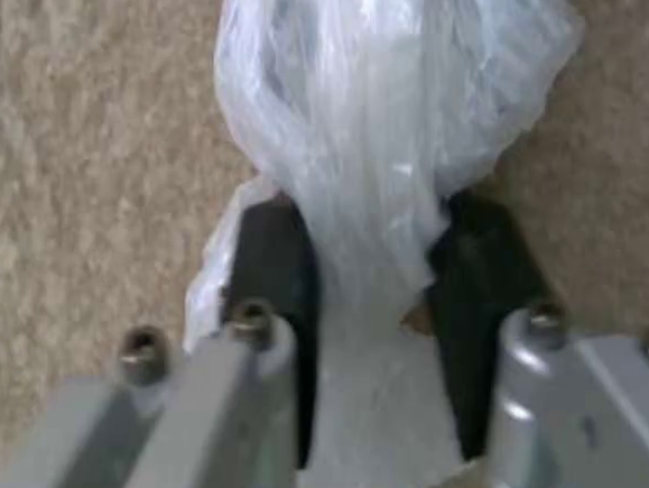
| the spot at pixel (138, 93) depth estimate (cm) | 13.9 |
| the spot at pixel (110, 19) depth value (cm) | 13.9 |
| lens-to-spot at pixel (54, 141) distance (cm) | 14.8 |
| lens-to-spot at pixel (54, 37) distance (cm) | 14.4 |
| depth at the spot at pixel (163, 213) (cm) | 14.1 |
